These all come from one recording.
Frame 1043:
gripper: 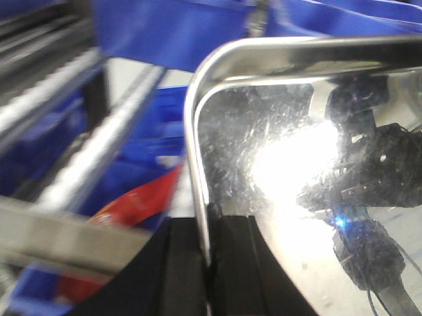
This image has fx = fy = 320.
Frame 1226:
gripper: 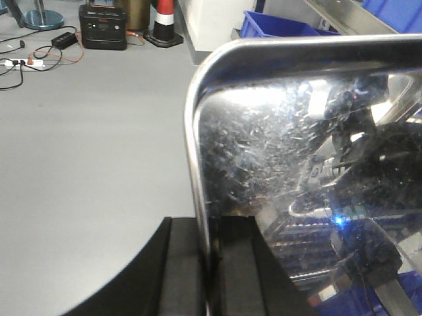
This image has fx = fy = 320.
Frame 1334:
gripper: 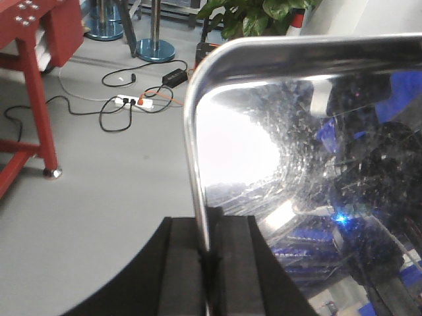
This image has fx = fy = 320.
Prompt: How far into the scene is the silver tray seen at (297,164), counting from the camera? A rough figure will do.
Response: The range from the camera to the silver tray seen at (297,164) is 18cm.

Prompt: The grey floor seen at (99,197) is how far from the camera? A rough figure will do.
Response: The range from the camera to the grey floor seen at (99,197) is 142cm.

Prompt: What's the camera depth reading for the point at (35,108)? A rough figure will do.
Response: From the viewpoint of this photo, the point at (35,108) is 136cm away.

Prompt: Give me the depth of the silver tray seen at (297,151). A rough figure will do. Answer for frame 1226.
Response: The silver tray seen at (297,151) is at a depth of 17cm.

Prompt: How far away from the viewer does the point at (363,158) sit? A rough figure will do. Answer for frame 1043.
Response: Along the camera's viewing axis, the point at (363,158) is 18cm out.

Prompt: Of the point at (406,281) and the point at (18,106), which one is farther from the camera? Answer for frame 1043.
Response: Depth comparison of the point at (18,106) and the point at (406,281): the farther is the point at (18,106).

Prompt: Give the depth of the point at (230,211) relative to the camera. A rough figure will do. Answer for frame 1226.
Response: In camera coordinates, the point at (230,211) has a depth of 15cm.

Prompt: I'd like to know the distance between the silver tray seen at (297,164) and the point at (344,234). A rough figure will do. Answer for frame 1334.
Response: The Euclidean distance from the silver tray seen at (297,164) to the point at (344,234) measures 6cm.

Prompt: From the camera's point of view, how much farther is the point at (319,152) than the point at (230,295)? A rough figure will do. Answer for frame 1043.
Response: Subtracting the depth of the point at (230,295) from that of the point at (319,152) gives 10cm.

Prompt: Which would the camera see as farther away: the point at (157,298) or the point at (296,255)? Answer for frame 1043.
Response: Of the point at (157,298) and the point at (296,255), the one farther from the camera is the point at (296,255).

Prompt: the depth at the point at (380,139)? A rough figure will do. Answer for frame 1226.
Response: The point at (380,139) appears at a camera distance of 20cm.

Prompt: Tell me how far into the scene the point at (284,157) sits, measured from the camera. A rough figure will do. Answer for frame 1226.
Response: Relative to the camera, the point at (284,157) sits at a depth of 16cm.

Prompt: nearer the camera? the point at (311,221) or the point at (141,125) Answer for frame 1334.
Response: In the comparison between the point at (311,221) and the point at (141,125), the closer to the camera is the point at (311,221).

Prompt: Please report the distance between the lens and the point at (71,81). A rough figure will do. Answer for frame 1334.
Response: In camera coordinates, the point at (71,81) has a depth of 212cm.

